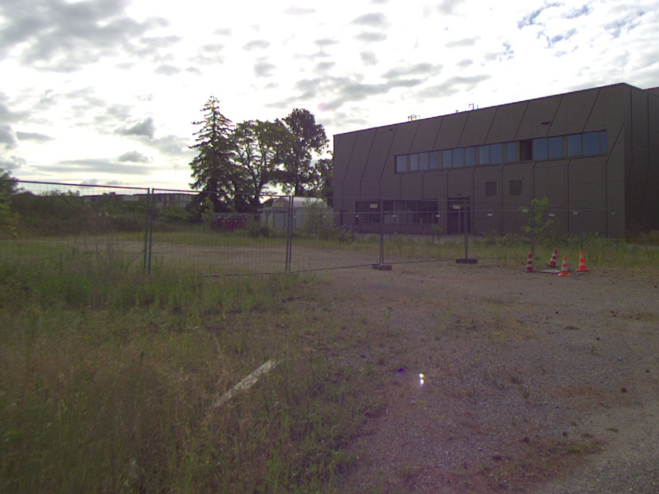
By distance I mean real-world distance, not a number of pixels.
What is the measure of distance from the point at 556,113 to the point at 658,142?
24.1 feet

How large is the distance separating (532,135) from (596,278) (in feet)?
102

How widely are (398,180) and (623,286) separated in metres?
41.3

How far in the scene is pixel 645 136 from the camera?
38730 millimetres

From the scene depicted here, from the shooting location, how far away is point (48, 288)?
881 cm

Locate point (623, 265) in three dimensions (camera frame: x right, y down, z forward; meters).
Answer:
(8.68, 0.53, 16.91)

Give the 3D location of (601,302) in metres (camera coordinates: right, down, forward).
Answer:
(4.74, 0.92, 10.07)

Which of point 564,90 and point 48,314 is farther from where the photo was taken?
point 564,90

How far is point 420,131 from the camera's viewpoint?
5058 cm

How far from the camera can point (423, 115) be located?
1969 inches

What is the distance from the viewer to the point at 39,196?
63885mm

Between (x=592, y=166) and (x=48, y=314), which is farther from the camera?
(x=592, y=166)

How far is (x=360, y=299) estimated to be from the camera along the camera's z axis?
415 inches

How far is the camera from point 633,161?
37490 millimetres

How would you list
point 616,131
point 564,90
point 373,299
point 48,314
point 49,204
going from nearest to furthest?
point 48,314 → point 373,299 → point 616,131 → point 564,90 → point 49,204

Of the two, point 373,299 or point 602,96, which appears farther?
point 602,96

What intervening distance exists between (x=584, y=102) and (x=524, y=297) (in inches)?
1306

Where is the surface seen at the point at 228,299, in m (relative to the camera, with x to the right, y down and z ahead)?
(-1.51, 0.74, 8.76)

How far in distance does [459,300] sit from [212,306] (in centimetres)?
427

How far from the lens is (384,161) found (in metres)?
54.2

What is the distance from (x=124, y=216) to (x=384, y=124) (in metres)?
35.9

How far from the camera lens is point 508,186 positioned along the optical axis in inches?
1730

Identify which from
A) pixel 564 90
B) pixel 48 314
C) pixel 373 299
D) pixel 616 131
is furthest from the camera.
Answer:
pixel 564 90
